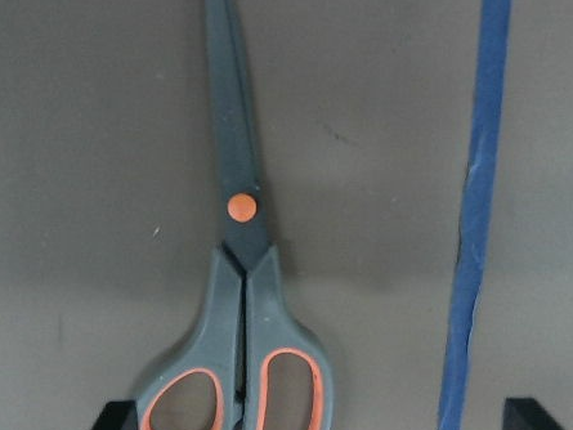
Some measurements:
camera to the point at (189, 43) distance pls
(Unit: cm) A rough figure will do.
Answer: About 20 centimetres.
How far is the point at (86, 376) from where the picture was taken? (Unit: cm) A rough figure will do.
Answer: About 23 centimetres.
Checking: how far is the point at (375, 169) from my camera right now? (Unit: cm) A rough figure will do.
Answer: About 21 centimetres.
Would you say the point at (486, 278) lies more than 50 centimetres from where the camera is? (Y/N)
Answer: N.
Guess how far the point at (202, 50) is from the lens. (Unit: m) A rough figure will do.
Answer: About 0.20 metres.
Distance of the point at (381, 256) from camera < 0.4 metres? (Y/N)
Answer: Y.
